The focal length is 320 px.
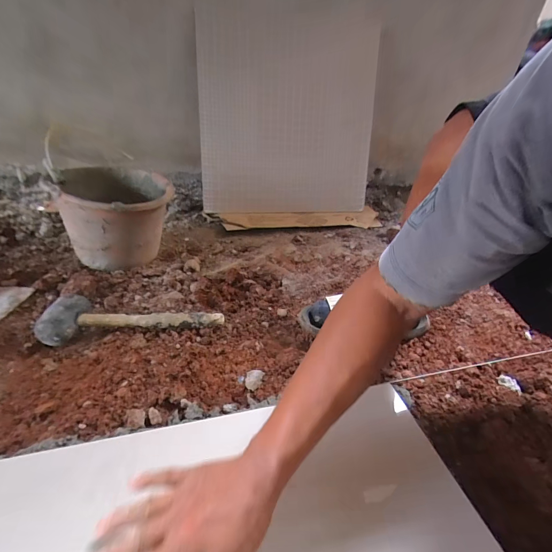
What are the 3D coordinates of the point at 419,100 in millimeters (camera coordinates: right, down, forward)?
(553, -677, 1225)

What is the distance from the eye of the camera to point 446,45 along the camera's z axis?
1103 millimetres

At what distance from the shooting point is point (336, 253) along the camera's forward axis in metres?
0.920

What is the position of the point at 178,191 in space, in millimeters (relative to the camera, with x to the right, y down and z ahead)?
(-354, -309, 1155)

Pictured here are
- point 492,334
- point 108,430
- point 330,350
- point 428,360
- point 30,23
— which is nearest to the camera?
point 330,350

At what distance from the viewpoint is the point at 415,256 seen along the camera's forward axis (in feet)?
0.886

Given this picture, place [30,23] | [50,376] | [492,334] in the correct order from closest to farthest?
[50,376] → [492,334] → [30,23]

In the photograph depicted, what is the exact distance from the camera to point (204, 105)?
3.250 feet

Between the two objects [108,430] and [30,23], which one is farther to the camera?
[30,23]

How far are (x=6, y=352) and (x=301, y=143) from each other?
0.951 m

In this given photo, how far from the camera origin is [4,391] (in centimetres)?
46.8

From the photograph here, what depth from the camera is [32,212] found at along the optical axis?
0.958 meters

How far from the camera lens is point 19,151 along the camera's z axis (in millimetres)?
1006

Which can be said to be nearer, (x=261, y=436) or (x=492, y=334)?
(x=261, y=436)

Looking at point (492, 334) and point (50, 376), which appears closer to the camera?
point (50, 376)

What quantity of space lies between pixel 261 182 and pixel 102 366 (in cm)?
75.1

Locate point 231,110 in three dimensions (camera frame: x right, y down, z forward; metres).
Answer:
(-0.143, -0.529, 1.013)

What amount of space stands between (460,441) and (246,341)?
1.243 ft

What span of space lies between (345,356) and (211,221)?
0.828 m

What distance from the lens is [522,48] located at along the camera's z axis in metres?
1.217

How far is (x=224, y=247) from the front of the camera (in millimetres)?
900

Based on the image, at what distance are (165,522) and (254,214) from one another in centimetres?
90.5

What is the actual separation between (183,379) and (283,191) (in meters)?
0.754
